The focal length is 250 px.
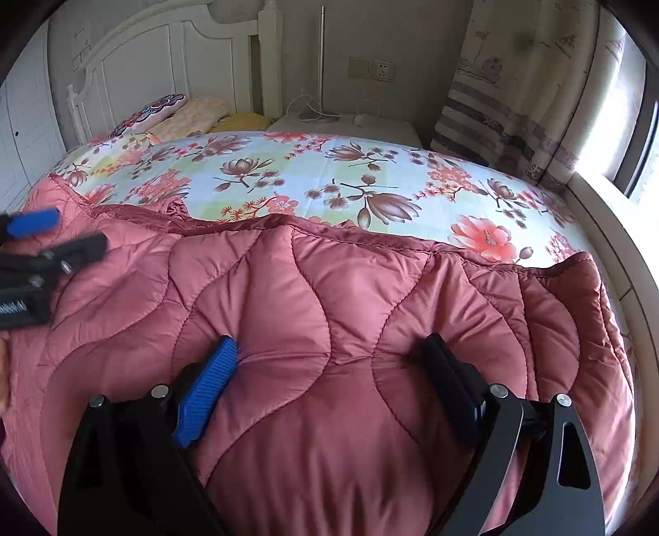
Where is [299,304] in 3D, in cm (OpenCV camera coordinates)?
(-1.4, 1.4, 11.0)

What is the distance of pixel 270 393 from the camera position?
0.295 ft

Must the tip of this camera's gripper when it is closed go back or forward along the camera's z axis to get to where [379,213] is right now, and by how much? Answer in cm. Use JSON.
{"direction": "forward", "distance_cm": 9.9}

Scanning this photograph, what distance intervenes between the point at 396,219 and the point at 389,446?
0.625 ft

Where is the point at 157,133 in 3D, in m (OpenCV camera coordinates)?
(-0.594, -0.473, 0.622)

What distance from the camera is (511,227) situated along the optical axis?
0.774 feet

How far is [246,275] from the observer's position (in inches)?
4.79

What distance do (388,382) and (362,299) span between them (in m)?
0.038

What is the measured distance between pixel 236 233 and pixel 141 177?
0.293m

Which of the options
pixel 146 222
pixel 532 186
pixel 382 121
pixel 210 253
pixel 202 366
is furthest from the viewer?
pixel 382 121

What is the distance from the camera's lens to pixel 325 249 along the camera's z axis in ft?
0.418

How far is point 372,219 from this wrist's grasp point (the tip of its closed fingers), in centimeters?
13.0

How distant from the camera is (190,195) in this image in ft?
0.797

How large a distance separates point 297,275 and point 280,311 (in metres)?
0.020

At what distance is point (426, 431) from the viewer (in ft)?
0.257

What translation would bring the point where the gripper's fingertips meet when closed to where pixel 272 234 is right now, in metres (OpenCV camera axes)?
(-0.033, -0.056, 0.003)

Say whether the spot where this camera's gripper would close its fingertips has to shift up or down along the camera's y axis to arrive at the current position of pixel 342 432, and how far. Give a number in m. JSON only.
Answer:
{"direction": "down", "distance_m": 0.021}

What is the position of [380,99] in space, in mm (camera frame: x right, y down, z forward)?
(199, -698, 844)

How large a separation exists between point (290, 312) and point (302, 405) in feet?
0.132

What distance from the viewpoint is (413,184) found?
10.54 inches

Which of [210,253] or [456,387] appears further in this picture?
[210,253]

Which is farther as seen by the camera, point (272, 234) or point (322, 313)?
point (272, 234)

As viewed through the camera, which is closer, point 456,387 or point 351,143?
point 456,387

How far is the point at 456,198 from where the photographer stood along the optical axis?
10.17 inches

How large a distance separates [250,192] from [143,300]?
165 millimetres

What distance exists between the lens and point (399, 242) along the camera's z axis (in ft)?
0.439

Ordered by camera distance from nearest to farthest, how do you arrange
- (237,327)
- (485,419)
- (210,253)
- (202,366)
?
(485,419), (202,366), (237,327), (210,253)
